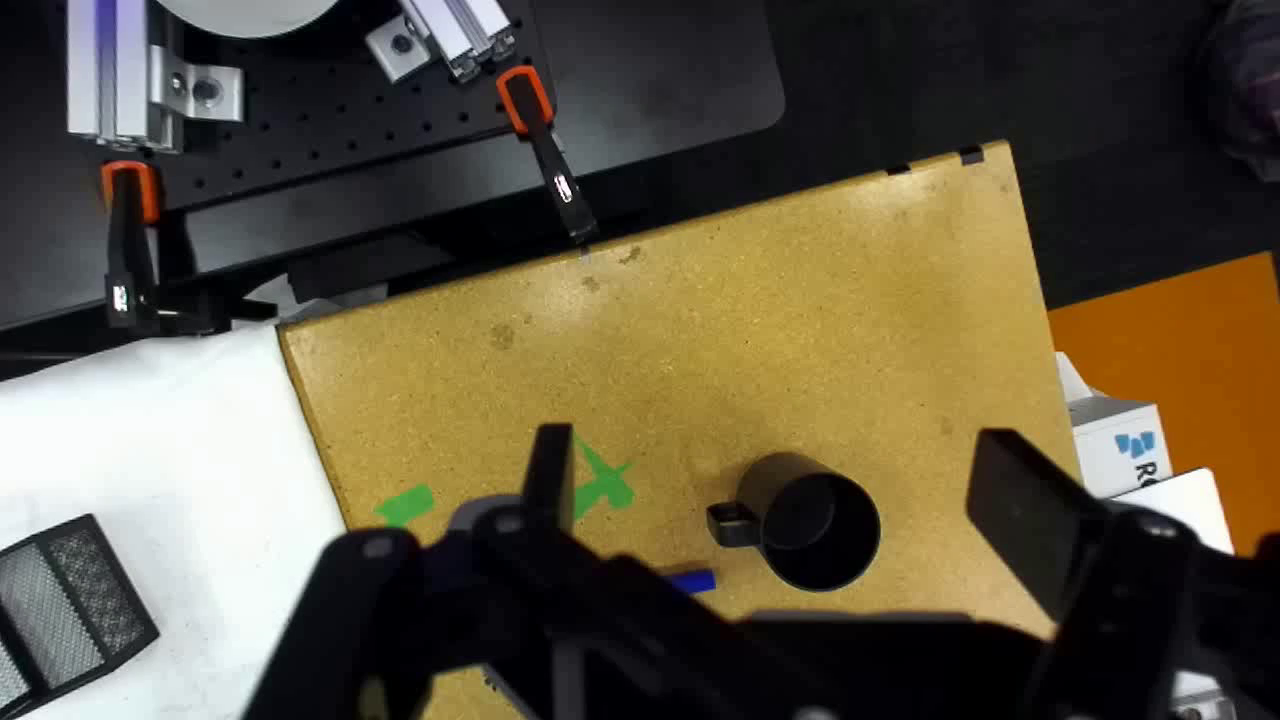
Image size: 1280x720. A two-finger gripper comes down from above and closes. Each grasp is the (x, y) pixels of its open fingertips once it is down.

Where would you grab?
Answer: [[94, 268], [190, 256]]

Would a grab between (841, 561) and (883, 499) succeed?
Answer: No

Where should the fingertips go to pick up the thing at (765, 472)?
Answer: [[751, 549], [803, 447]]

